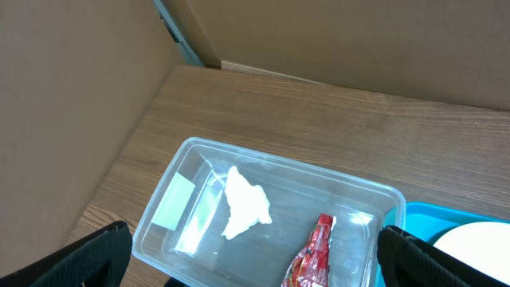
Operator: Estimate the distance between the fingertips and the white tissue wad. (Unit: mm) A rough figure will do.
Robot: 302 millimetres
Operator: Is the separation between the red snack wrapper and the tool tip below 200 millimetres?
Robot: No
